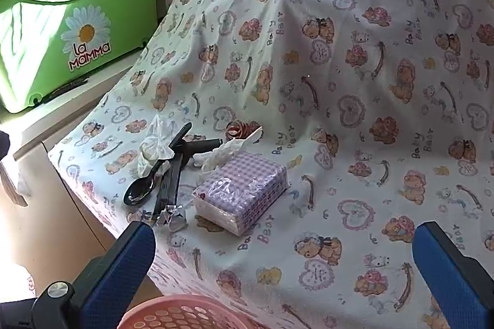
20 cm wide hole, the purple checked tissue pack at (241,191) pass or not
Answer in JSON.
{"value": true}

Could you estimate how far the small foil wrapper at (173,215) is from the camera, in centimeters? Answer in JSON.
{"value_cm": 24.7}

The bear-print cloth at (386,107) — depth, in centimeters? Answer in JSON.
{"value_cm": 32.5}

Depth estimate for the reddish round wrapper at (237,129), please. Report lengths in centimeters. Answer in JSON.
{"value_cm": 36.1}

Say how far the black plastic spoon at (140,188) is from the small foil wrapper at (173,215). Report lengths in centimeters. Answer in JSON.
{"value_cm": 6.2}

